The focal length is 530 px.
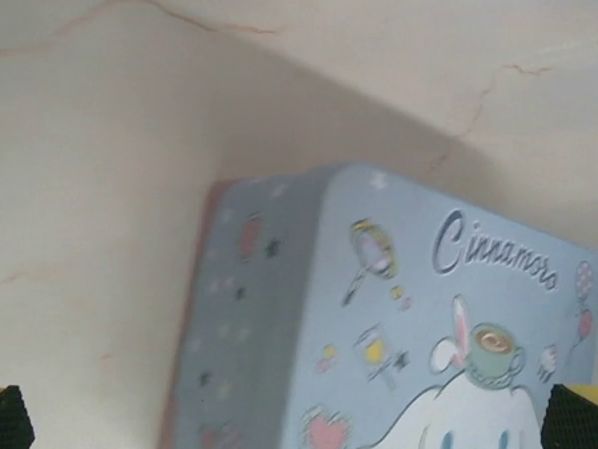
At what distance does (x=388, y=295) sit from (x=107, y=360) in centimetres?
10.2

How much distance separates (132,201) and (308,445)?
0.104m

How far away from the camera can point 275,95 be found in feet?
0.744

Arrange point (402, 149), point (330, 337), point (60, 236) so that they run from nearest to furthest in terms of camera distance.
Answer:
point (330, 337) → point (60, 236) → point (402, 149)

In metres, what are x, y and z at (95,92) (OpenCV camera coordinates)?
(-0.072, -0.047, 0.181)

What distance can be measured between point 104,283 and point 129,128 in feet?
0.186

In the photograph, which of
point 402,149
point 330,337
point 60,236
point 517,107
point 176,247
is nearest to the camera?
point 330,337

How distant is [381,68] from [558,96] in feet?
0.577

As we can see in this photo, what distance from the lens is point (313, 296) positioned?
144 mm

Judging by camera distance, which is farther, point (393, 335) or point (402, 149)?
point (402, 149)

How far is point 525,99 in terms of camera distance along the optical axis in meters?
0.346

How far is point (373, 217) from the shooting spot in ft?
0.516

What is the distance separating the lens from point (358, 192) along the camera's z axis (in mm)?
154

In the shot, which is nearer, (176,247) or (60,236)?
(60,236)

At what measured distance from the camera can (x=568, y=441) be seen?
0.089m

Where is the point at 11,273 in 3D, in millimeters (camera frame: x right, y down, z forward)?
(-94, 16, 165)

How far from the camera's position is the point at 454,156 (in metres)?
0.302

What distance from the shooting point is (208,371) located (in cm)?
17.8

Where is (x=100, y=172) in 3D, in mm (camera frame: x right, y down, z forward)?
(-71, -18, 182)

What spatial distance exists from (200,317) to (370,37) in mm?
162

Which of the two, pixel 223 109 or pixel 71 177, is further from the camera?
pixel 223 109

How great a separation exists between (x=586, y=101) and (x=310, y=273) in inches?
13.62

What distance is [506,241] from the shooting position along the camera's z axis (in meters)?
0.200
